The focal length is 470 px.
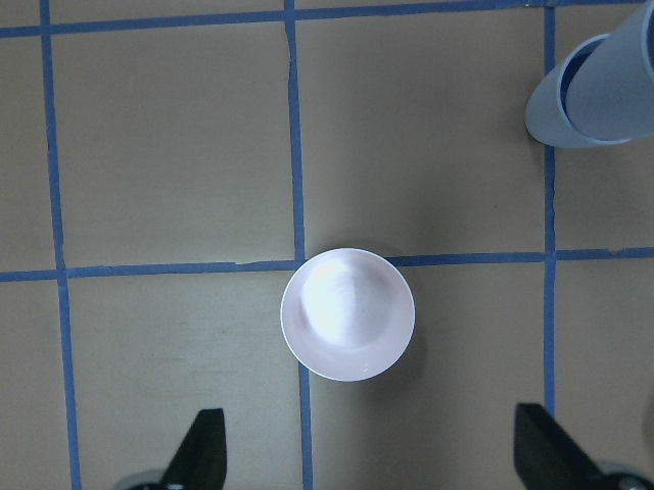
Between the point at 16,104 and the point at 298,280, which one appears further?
the point at 16,104

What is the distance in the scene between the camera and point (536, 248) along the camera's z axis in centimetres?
44.8

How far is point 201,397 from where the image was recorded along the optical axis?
46.9cm

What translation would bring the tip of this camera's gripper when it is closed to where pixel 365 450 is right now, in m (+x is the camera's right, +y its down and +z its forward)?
(0.023, 0.143, 0.306)

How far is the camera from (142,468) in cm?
47.6

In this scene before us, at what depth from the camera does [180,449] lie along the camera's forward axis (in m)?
0.121

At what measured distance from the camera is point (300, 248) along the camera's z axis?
457mm

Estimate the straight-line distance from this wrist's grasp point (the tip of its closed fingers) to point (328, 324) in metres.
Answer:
0.298

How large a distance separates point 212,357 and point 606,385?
38.2 cm

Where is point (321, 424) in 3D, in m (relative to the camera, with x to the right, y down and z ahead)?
(-0.008, 0.175, 0.466)

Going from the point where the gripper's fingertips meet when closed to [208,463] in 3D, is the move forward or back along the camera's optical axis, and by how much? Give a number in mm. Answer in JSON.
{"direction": "back", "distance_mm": 33}

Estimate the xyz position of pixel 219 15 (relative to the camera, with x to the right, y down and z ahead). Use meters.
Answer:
(-0.104, -0.218, 0.445)

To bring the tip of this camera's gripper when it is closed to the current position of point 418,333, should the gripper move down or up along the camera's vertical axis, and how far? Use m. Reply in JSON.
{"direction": "down", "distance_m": 0.026}

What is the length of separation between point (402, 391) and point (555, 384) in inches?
5.78

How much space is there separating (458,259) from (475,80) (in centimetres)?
16.8

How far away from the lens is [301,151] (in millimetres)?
451

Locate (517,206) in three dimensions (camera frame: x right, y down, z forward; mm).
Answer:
(177, -38, 446)

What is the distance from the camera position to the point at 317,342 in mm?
451

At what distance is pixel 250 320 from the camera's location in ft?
1.518

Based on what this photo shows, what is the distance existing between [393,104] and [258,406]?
32.1 cm

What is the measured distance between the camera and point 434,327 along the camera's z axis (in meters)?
0.456

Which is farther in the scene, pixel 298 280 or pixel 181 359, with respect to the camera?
pixel 181 359

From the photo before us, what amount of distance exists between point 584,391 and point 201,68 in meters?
0.478

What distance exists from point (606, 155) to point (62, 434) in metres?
0.596
